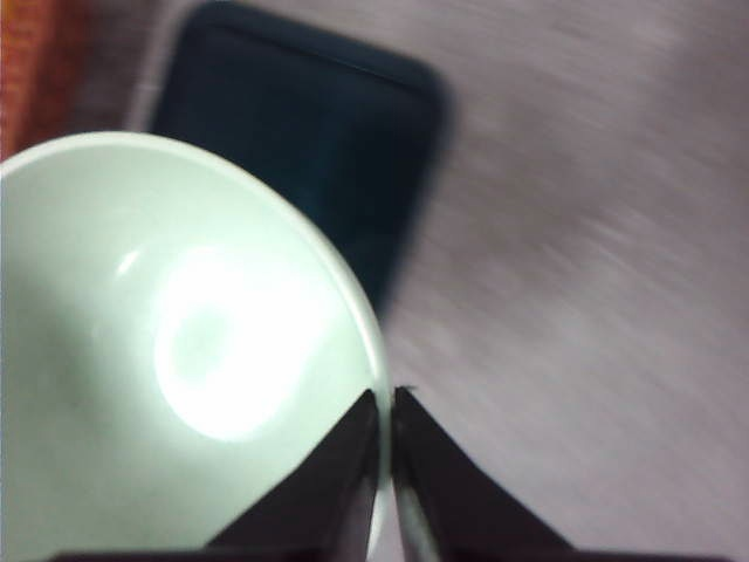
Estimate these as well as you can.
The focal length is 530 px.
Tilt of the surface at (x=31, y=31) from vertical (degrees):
64
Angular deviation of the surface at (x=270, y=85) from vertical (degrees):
89
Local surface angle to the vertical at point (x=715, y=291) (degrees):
90
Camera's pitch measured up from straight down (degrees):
11
